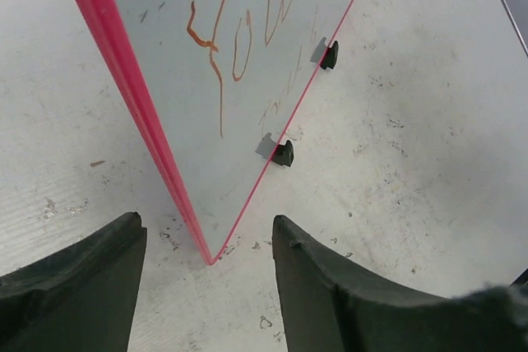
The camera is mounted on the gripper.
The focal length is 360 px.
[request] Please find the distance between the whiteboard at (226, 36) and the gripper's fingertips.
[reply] 2.8 in
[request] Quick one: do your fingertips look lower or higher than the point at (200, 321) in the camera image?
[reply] higher
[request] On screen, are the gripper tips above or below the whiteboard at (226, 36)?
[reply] below
